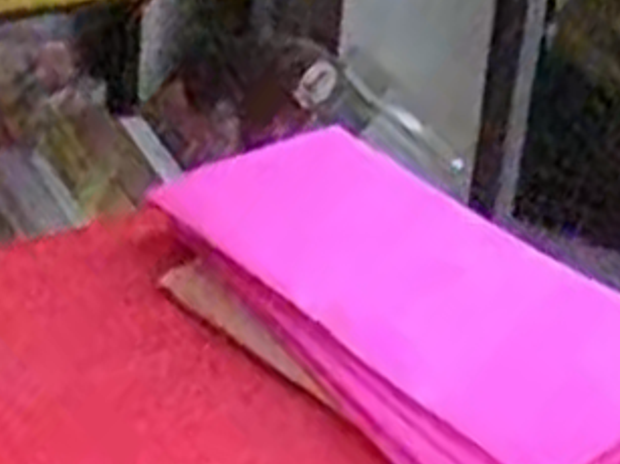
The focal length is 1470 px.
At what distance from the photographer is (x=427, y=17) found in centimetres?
149.7

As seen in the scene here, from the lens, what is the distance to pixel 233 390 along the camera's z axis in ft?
2.17

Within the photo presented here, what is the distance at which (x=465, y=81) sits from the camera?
1541 mm

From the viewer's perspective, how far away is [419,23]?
4.939 feet

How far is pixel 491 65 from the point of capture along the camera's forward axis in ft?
5.04

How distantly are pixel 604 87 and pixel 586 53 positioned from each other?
0.05 metres

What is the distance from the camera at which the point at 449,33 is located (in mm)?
1514

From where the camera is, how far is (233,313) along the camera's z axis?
2.282 feet

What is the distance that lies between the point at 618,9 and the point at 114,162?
24.90 inches

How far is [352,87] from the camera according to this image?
1422 millimetres

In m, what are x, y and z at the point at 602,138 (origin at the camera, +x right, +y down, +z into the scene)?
(0.360, -0.115, 1.815)

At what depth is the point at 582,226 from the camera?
1.90m

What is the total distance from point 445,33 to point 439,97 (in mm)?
77

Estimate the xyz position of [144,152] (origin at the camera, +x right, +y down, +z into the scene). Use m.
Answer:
(-0.151, -0.073, 1.339)

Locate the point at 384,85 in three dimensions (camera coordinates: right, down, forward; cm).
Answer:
(7.9, -15.6, 156.9)
